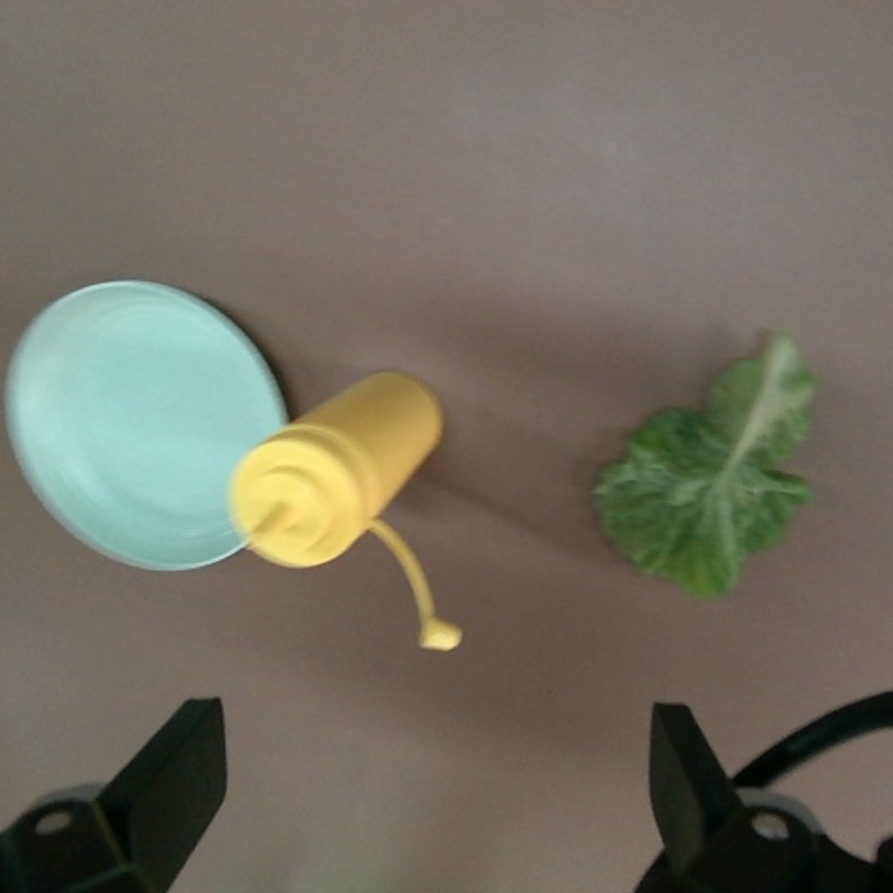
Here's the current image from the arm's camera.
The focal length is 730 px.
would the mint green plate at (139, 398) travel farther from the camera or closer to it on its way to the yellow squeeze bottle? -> closer
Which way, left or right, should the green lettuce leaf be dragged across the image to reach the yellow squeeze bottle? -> left
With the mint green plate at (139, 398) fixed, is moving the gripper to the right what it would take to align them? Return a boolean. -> False
